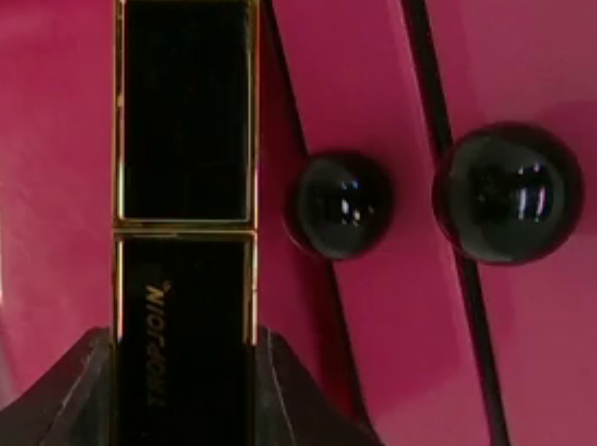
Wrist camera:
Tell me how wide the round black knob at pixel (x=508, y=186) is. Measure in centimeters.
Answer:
2.8 centimeters
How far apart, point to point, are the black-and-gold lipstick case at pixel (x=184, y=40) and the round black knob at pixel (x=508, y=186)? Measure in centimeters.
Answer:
7.5 centimeters
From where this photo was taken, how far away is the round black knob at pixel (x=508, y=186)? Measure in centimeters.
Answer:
16.7 centimeters
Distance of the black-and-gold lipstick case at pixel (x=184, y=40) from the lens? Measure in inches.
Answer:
5.1 inches
